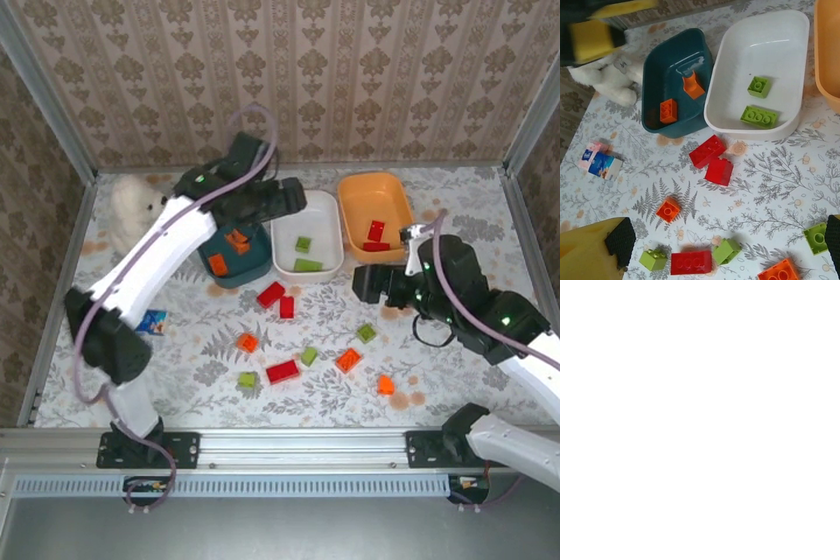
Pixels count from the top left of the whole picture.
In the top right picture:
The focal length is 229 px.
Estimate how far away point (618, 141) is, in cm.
57.5
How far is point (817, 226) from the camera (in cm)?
29.8
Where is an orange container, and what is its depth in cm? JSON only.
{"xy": [836, 64], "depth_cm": 39.2}
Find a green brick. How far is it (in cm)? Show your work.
Pixel: (726, 251)
Edges: (715, 261), (735, 241)
Span in the image = √((735 − 715)² + (261 − 241)²) = 28 px
Physical span ≈ 4.0 cm
Depth = focal length × physical span ÷ span in the image = 229 × 4.0 ÷ 28 = 32.7 cm
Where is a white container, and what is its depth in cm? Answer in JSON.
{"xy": [772, 46], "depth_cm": 46.6}
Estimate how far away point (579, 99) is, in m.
0.744
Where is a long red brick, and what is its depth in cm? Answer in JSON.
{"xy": [690, 262], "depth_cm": 35.2}
